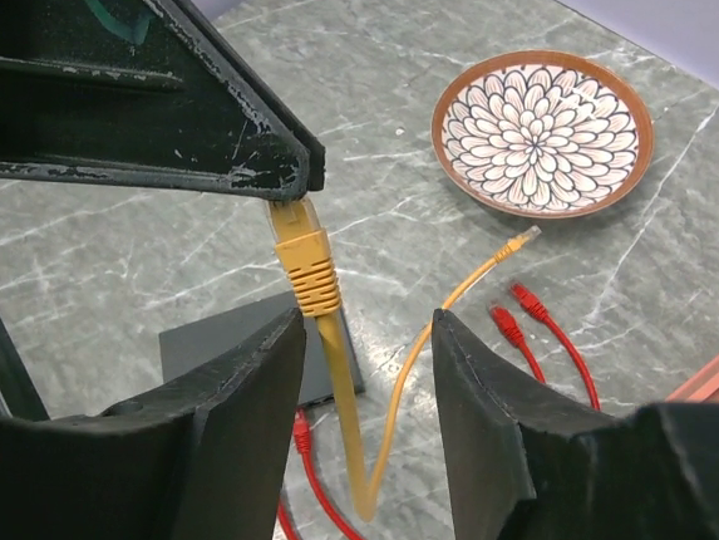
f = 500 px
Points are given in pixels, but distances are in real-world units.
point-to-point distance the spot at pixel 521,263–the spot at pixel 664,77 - 28.0cm
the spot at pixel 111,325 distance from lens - 48.0cm
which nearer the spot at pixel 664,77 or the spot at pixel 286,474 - the spot at pixel 286,474
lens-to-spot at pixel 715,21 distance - 45.6cm
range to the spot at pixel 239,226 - 50.7cm
